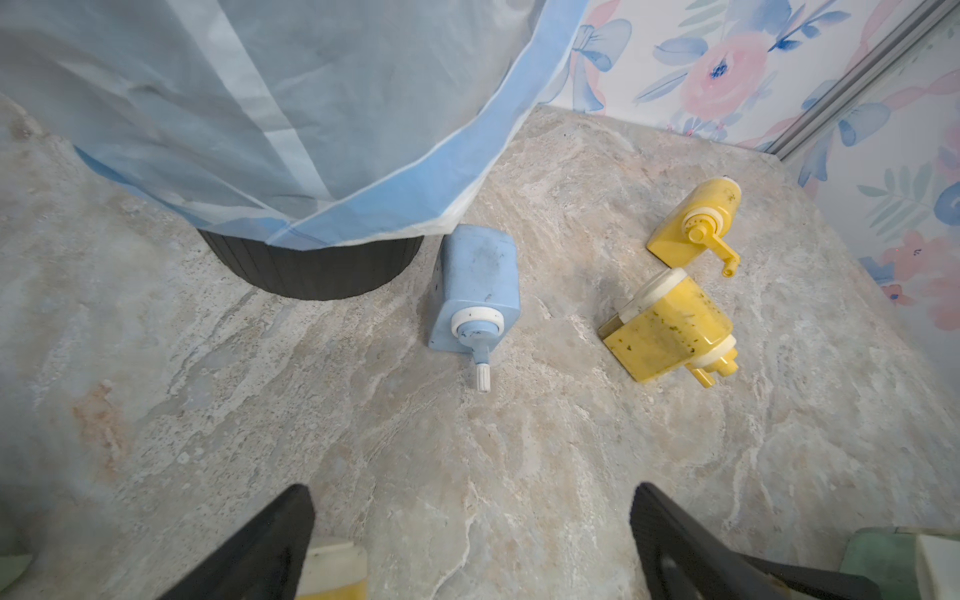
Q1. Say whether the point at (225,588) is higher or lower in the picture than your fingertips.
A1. lower

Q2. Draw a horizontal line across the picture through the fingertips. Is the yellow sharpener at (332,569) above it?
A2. no

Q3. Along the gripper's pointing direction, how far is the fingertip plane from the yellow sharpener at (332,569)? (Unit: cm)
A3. 1.0 cm

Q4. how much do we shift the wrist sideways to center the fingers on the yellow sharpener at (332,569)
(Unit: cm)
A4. left 5.4 cm

